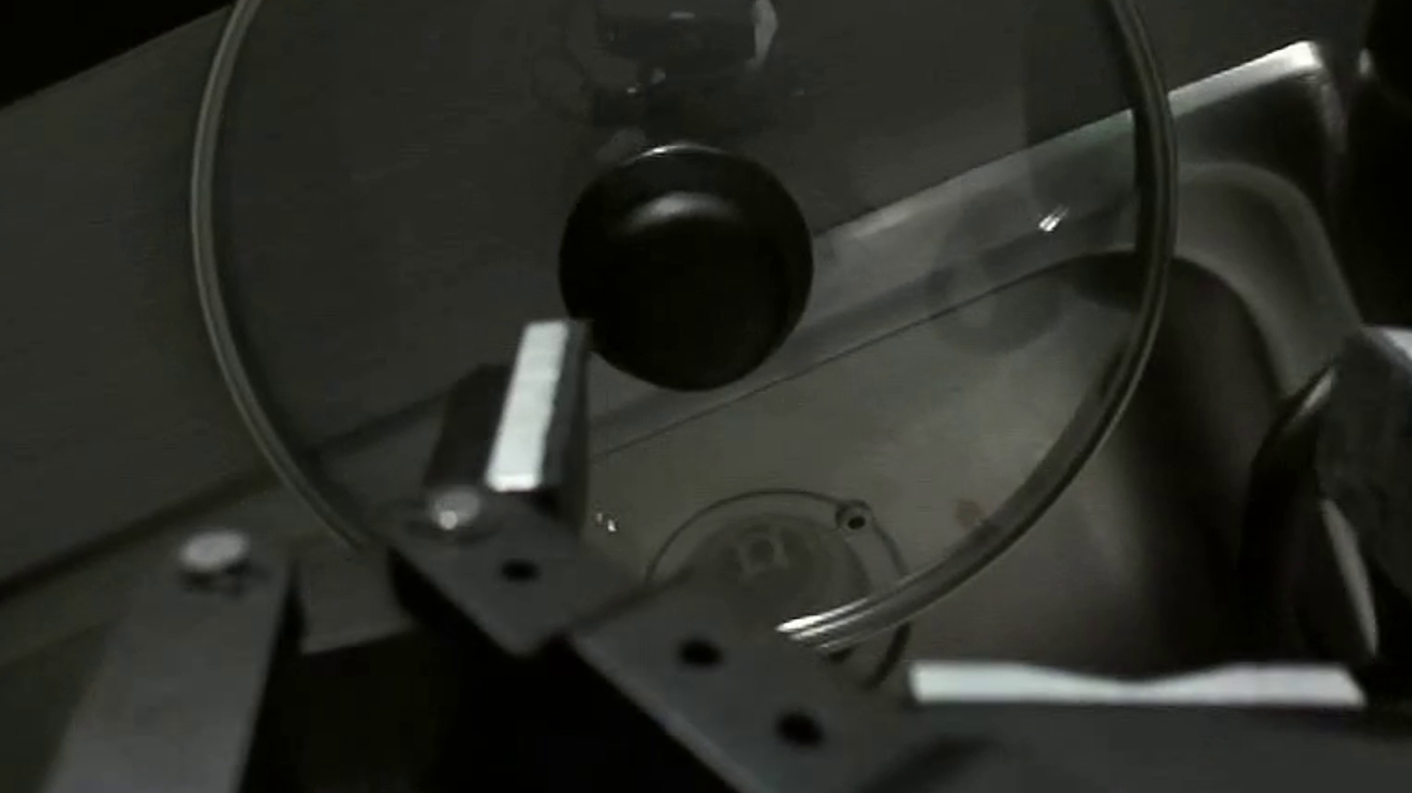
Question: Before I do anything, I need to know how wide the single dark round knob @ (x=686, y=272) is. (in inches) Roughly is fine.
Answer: 2 in.

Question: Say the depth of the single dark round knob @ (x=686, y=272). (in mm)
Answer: 291 mm.

